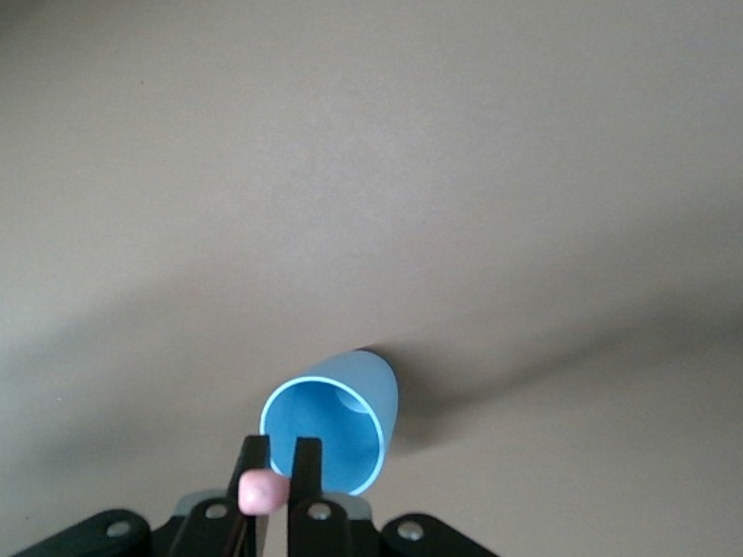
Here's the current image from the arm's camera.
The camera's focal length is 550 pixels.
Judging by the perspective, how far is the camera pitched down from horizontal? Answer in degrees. 73
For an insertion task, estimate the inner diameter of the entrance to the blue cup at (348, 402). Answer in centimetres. 7.2
